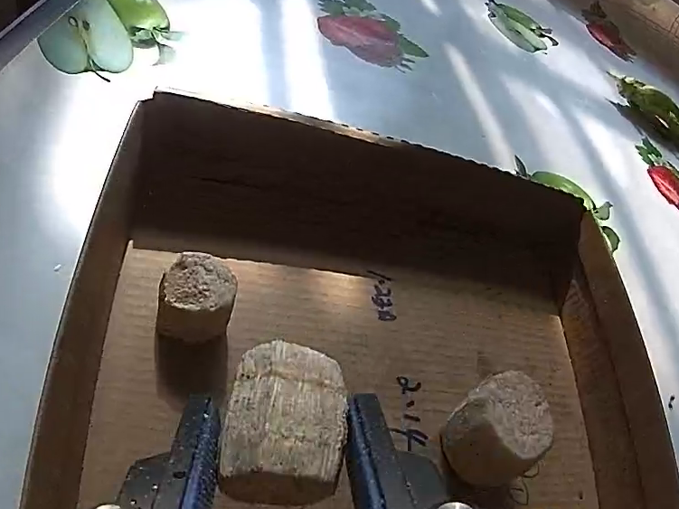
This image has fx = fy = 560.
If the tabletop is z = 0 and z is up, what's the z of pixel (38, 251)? Around 0.0 centimeters.
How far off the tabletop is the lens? Around 16.2 centimeters.
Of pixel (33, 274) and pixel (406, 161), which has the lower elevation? Pixel (33, 274).
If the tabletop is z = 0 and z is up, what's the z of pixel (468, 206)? Around 1.8 centimeters.
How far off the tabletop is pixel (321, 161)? Around 2.3 centimeters.
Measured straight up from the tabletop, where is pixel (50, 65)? Around 2.1 centimeters.
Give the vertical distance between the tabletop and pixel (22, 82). Around 2.2 centimeters.
